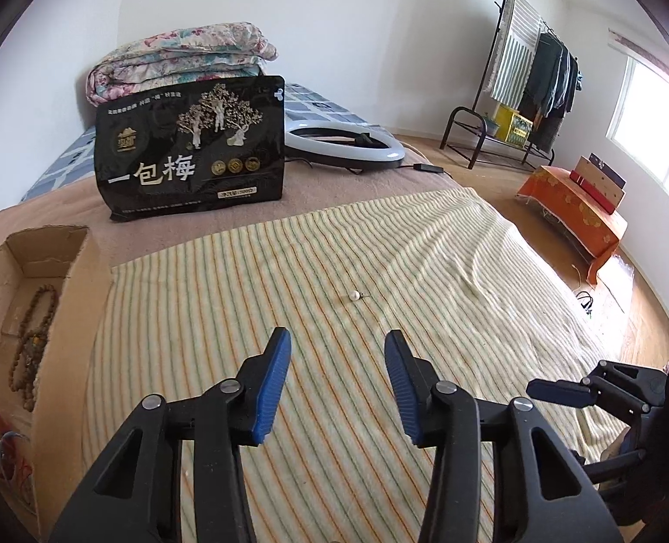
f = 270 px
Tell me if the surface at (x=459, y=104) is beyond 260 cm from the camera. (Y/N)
N.
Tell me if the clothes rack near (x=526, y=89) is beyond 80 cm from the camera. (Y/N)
Y.
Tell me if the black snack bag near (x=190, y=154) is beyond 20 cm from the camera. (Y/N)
Y.
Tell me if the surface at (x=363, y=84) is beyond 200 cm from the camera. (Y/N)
N.
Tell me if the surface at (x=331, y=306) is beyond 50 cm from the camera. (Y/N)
N.
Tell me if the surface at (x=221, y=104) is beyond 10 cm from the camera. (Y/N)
Y.
